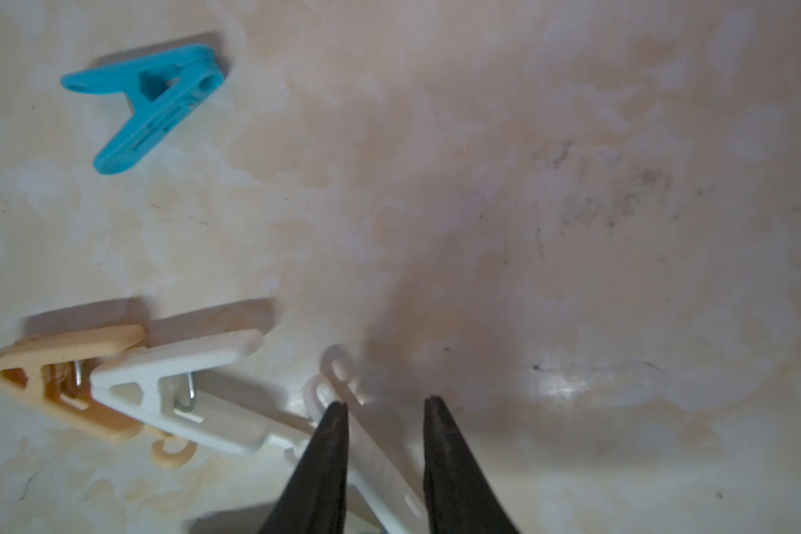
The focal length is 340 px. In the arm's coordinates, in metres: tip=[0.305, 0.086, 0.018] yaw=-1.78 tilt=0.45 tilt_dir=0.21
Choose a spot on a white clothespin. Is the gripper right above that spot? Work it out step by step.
White clothespin: at (378, 465)
Where the gripper would land: (398, 401)
Gap right in the image ≈ -0.005 m
Gap up in the image ≈ -0.014 m
Image right, in the arm's axes = (cos(yaw), sin(yaw)) = (cos(-1.78), sin(-1.78)) = (-0.208, -0.978)
Image up, in the arm's axes = (-sin(yaw), cos(yaw)) = (0.978, -0.208)
Move = gap right * image right + gap up * image up = -0.005 * (-0.208, -0.978) + (-0.014) * (0.978, -0.208) = (-0.013, 0.008) m
Goal = tip + move = (0.305, 0.086) + (-0.013, 0.008) = (0.292, 0.094) m
Distance to move = sqrt((-0.013)^2 + 0.008^2) = 0.015 m
Lined up (within 0.02 m)? 0.015 < 0.02, so yes
